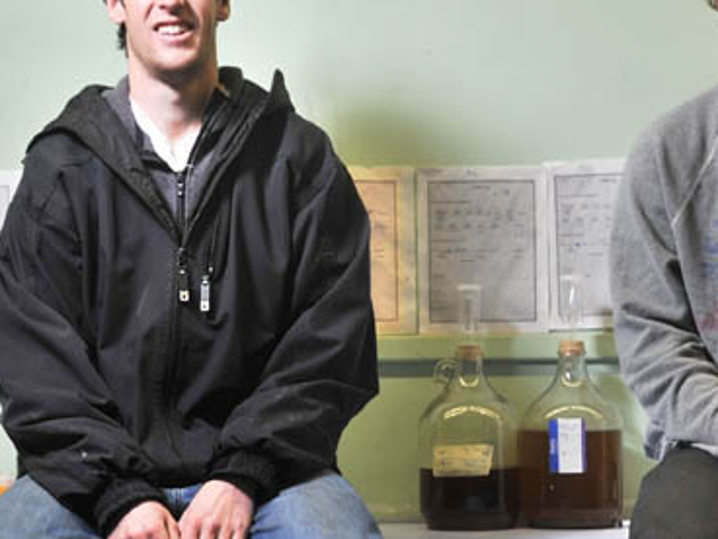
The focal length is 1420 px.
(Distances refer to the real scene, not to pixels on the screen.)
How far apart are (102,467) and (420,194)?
0.75 metres

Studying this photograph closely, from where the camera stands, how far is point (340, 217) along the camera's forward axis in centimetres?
195

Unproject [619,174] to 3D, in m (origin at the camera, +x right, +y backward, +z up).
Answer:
(0.41, -2.20, 0.15)

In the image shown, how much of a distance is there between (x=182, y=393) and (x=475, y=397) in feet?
1.56

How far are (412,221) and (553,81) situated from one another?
0.32 m

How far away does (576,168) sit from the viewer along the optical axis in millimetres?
2215

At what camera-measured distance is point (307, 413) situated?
1.79 meters

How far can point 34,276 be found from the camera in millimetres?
1900

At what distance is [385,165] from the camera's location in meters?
2.27

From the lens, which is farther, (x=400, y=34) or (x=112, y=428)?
(x=400, y=34)

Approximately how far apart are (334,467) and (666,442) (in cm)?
44

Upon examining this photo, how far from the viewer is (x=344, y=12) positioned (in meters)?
2.26

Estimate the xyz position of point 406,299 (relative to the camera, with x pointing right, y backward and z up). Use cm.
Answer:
(8, -225, -5)

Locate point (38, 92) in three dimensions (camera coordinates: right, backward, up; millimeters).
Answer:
(-508, -2334, 282)

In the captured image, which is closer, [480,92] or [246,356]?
[246,356]

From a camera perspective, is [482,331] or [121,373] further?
[482,331]

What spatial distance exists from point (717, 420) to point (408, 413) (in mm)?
667

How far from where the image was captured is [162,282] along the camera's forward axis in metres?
1.87

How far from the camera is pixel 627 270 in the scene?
6.10 ft

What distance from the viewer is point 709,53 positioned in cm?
218

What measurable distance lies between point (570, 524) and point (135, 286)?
71 centimetres
